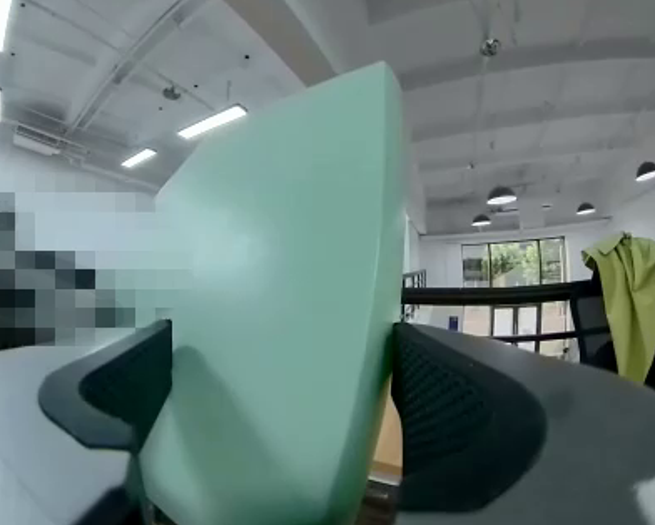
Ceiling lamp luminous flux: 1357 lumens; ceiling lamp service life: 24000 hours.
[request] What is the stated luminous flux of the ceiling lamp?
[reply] 1357 lumens
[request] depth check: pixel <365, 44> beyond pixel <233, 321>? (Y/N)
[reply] Y.
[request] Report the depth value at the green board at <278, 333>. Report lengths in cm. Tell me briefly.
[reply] 8cm.
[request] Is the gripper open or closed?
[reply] Open, around an object
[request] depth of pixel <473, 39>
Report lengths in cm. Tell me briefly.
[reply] I'd say 208cm.
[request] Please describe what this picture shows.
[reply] A gripper with two dark, textured fingers is positioned around a smooth, pale green, flat-sided object in a bright room with a white ceiling, hanging lamps and a large window.
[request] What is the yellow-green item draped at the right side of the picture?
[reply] A piece of fabric, possibly a garment
